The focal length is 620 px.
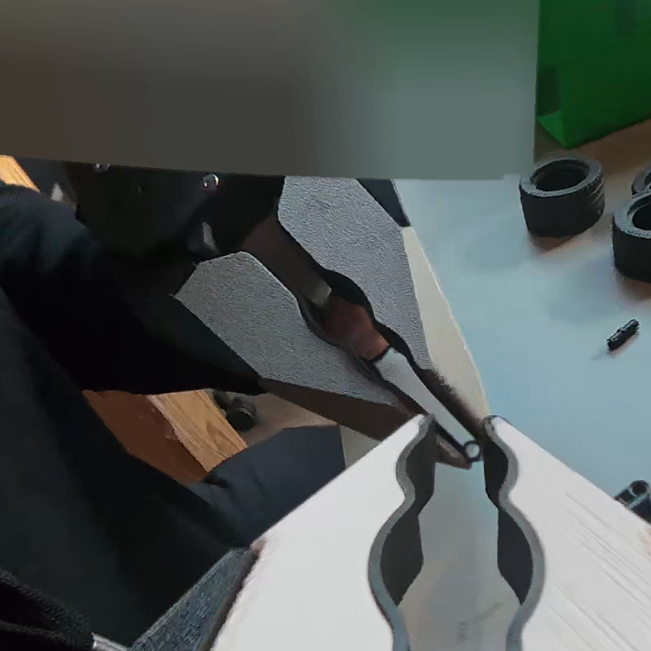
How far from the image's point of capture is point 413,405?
162mm

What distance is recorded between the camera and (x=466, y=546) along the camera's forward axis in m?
0.20

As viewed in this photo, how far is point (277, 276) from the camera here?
0.634 feet

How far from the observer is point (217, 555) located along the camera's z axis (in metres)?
0.27

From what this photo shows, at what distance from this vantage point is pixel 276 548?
9.3cm

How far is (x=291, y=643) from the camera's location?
0.07 metres

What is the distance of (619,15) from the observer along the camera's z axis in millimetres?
349

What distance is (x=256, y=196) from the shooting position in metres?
0.22

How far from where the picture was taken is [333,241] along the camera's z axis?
18.8cm
